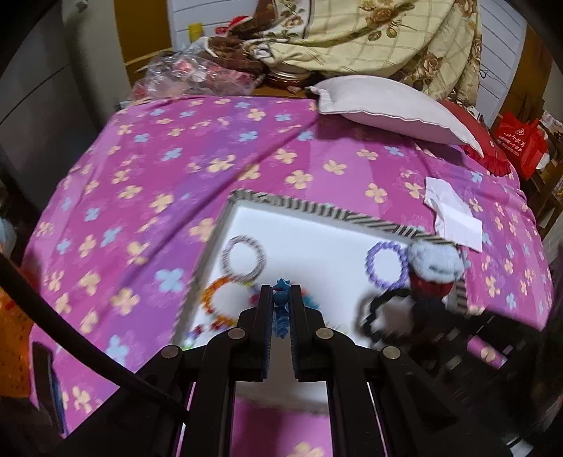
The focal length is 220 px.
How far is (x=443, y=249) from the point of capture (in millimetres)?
227

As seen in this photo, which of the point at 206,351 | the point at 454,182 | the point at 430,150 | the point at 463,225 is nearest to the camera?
the point at 206,351

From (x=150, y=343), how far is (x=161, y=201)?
0.21 metres

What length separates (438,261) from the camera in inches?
8.49

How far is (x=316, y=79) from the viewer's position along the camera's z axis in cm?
59.9

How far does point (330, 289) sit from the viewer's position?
243 mm

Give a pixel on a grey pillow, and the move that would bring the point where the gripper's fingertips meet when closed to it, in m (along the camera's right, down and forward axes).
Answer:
(394,105), offset (0.218, -0.286, 0.190)

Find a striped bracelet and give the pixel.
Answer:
(243, 258)

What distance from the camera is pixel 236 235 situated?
0.27m

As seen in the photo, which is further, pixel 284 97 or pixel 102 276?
pixel 284 97

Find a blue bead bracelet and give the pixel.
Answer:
[280,299]

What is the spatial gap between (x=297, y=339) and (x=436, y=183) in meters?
0.41

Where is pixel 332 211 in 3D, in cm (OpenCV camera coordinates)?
(6.3, -3.0, 26.4)

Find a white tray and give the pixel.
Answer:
(327, 211)

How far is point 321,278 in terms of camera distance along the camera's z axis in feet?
0.82

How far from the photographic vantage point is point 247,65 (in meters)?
0.54

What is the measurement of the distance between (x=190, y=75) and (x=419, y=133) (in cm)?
75.7

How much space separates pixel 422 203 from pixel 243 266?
0.32 meters

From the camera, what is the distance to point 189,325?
205 millimetres

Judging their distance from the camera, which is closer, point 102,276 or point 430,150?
point 102,276

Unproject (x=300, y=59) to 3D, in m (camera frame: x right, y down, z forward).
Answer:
(0.059, -0.562, 0.520)
